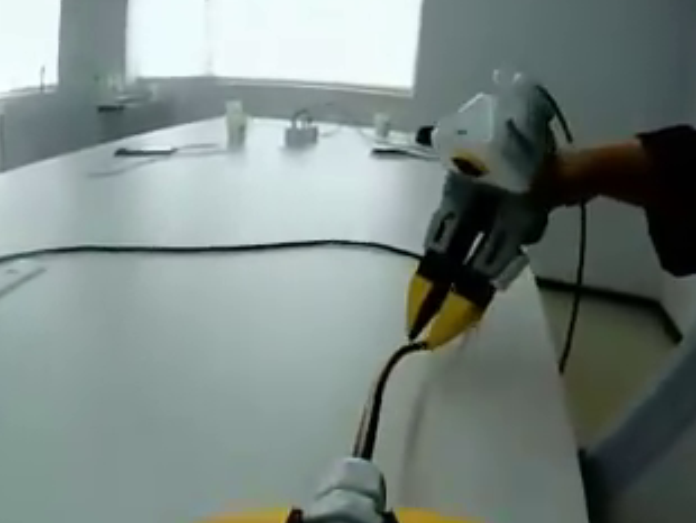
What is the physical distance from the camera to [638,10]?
1.746 m

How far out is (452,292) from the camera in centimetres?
33.9

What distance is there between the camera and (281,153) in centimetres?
124.3

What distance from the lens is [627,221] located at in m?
2.188

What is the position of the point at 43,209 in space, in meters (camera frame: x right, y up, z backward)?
(-0.526, 0.099, -0.702)

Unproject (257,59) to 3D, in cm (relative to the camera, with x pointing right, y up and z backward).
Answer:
(-49.0, 111.2, -240.7)

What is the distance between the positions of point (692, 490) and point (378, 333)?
296 millimetres

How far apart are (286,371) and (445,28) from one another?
2.159 meters

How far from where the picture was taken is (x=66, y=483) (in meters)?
0.227

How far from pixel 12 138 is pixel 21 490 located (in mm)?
3384

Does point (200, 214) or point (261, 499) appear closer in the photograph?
point (261, 499)

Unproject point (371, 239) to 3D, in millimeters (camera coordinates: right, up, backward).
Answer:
(33, 32, -663)

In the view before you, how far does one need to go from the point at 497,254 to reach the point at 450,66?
206.9 cm

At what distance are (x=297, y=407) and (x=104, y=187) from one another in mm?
730

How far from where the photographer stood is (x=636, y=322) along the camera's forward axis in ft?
7.209

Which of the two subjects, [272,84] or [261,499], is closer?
[261,499]

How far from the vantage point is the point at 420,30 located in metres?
2.105

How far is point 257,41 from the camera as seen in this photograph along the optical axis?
237.1 cm

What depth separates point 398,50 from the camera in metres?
2.221

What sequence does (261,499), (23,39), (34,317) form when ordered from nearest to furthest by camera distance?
(261,499) → (34,317) → (23,39)

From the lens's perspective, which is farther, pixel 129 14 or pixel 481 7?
pixel 129 14

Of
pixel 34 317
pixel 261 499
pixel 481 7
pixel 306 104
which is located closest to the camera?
pixel 261 499

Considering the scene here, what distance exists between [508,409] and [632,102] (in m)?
2.218
